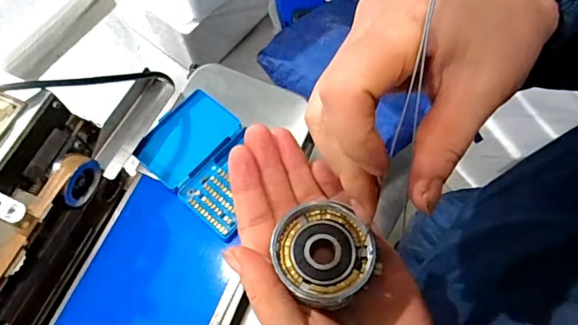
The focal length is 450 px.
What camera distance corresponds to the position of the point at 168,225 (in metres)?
0.47

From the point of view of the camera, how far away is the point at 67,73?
0.74m

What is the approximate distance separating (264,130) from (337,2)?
45.3 cm

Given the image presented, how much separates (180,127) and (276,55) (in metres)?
0.17

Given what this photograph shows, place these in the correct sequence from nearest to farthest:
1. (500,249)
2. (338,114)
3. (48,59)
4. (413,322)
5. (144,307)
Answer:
1. (338,114)
2. (413,322)
3. (500,249)
4. (144,307)
5. (48,59)

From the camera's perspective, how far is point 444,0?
6.34 inches

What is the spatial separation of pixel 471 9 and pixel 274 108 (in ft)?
1.18

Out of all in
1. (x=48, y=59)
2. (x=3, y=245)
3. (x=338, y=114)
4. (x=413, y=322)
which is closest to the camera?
(x=338, y=114)

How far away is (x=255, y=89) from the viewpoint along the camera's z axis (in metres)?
0.52

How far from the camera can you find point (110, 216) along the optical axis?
48.9cm

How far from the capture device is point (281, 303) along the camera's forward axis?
19.4 centimetres

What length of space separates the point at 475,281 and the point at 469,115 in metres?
0.11

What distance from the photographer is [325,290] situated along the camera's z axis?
204 millimetres

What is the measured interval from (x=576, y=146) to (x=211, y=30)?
1.747ft

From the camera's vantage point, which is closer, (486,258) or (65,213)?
(486,258)

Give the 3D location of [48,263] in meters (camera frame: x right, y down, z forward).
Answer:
(-0.222, 0.094, 0.414)

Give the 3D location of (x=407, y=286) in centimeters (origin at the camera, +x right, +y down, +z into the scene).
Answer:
(5.7, 6.0, 21.7)

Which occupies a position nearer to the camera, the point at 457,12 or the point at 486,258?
the point at 457,12

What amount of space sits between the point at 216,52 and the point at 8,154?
0.36m

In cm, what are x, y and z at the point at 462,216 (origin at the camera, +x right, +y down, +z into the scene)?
(10.5, 3.3, 27.2)

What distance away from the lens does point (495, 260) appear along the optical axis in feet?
0.77

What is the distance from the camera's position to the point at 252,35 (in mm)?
737
